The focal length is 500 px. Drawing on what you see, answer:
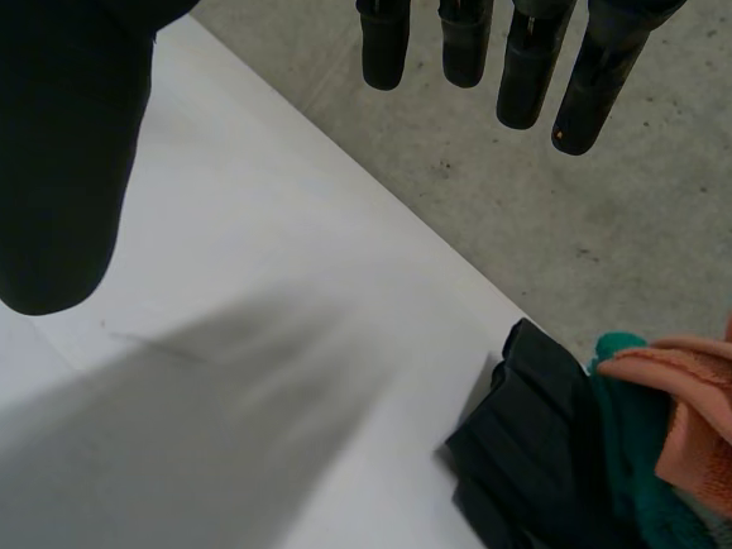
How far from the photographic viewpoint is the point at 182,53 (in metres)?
0.545

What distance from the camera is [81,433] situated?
0.163 meters

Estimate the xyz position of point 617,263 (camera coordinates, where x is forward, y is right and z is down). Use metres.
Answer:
(0.613, 0.311, -0.013)

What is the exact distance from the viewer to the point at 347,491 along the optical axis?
0.217 meters

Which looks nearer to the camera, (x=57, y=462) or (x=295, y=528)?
(x=57, y=462)

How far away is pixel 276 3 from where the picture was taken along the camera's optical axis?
0.681 metres

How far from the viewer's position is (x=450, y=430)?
30.7 centimetres

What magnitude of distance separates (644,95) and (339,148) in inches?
14.90

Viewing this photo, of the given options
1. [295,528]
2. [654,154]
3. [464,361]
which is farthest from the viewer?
[654,154]

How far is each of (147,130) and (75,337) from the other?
0.674ft

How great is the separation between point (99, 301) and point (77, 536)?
0.316ft

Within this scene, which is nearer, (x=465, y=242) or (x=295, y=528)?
(x=295, y=528)

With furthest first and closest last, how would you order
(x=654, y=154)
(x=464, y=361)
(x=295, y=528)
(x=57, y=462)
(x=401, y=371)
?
1. (x=654, y=154)
2. (x=464, y=361)
3. (x=401, y=371)
4. (x=295, y=528)
5. (x=57, y=462)

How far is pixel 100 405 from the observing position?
6.84 inches

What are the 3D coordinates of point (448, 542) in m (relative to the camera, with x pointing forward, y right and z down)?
(0.233, 0.038, 0.125)

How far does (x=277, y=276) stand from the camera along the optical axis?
312mm

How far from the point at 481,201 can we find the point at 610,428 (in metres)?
0.414

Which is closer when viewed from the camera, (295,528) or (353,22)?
(295,528)

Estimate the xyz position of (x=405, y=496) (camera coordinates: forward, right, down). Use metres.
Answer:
(0.238, 0.019, 0.105)

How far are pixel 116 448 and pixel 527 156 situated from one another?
0.575m

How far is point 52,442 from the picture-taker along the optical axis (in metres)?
0.154

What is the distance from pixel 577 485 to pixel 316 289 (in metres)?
0.187

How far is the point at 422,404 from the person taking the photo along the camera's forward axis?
309mm
